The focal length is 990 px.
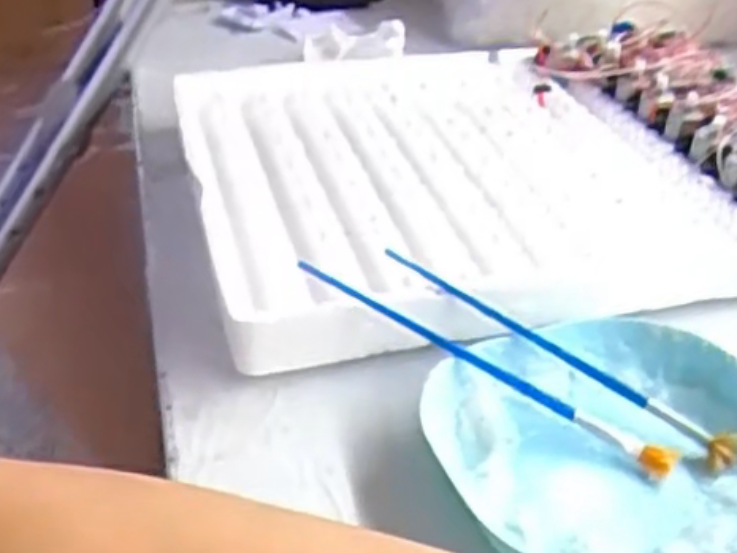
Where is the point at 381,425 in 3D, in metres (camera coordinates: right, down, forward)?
(0.005, 0.059, 0.390)

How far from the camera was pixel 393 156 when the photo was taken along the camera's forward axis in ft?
1.789

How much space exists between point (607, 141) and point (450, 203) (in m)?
0.129

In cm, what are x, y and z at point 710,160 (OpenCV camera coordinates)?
(18.6, -6.3, 52.5)

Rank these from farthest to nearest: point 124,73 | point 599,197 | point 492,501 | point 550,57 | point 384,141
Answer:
1. point 124,73
2. point 550,57
3. point 384,141
4. point 599,197
5. point 492,501

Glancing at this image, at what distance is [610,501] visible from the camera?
0.348m

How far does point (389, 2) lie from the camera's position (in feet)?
2.823

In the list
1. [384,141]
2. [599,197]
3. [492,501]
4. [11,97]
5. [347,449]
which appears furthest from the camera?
[11,97]

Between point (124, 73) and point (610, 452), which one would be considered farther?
point (124, 73)

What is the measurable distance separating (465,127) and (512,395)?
0.239 m

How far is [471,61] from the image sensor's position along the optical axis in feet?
2.225

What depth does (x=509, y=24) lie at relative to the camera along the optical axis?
0.779m

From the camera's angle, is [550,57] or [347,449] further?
[550,57]

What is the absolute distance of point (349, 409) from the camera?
397 mm

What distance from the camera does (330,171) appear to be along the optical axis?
0.556m

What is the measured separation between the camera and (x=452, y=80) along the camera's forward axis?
65.6 cm

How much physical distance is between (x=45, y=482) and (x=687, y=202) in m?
0.355

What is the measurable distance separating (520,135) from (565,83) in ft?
0.260

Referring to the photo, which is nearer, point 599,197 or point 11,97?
point 599,197

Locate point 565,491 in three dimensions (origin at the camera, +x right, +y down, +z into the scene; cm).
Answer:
(7.1, 7.8, 35.3)

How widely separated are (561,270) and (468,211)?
81mm

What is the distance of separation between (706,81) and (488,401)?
0.309m

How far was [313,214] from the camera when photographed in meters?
0.490
